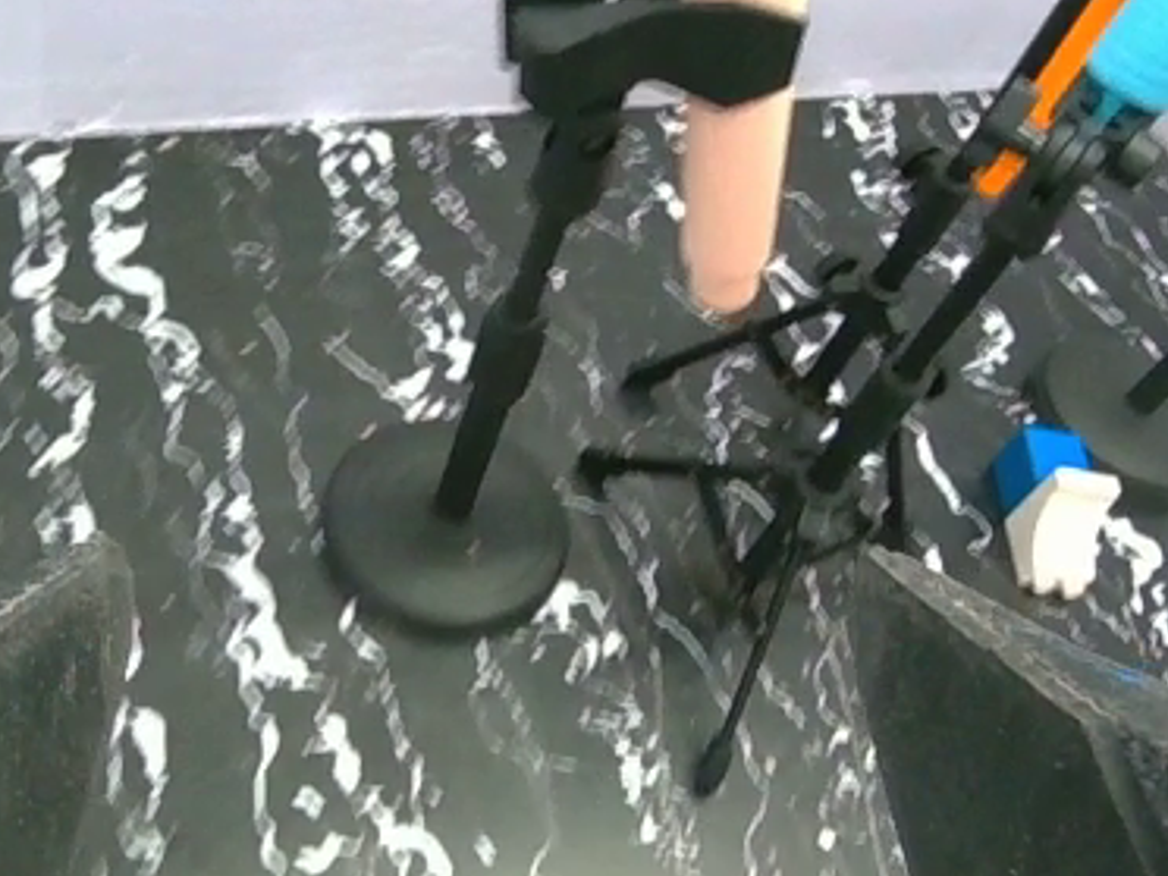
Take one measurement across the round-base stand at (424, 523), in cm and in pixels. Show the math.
Real span ≈ 10.9 cm
Edge pixels: (325, 490), (560, 568)
Span in pixels = sqrt((560 - 325)^2 + (568 - 490)^2) = 248 px
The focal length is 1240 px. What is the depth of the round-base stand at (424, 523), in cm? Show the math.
Depth = focal length * real span / span in pixels = 1240 * 10.9 / 248 = 54.5 cm
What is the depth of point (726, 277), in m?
0.427
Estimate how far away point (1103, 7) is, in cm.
49.9
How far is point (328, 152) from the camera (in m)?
0.679
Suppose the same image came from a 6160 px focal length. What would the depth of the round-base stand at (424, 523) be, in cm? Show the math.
Depth = focal length * real span / span in pixels = 6160 * 10.9 / 248 = 270.7 cm
